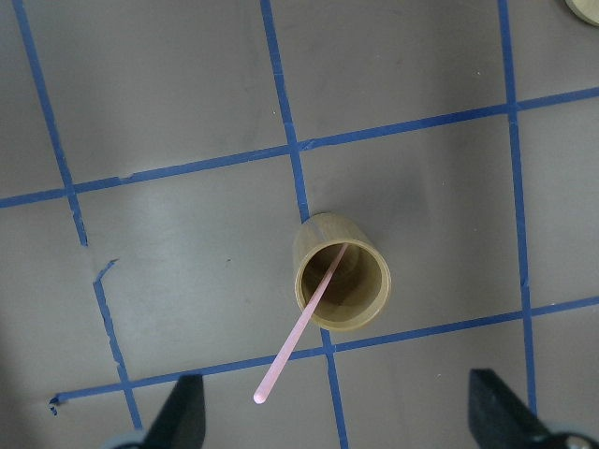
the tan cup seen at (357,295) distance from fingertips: 0.261 meters.
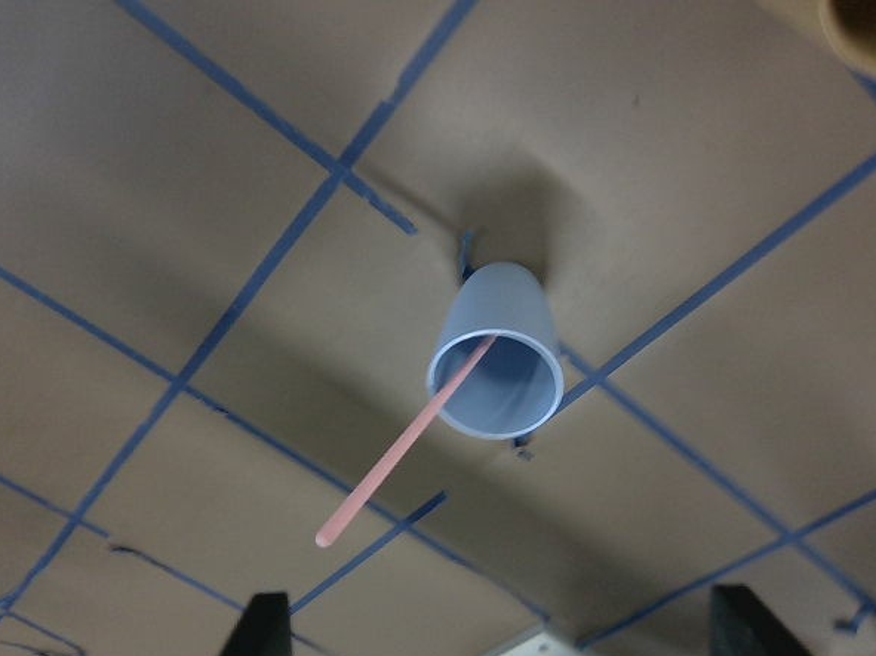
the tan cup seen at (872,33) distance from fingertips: 0.296 meters.
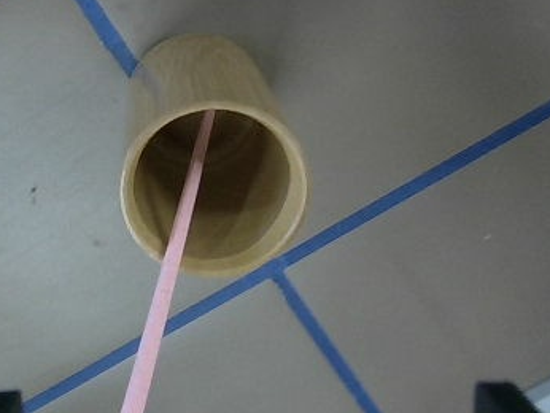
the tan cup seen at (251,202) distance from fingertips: 0.204 meters.
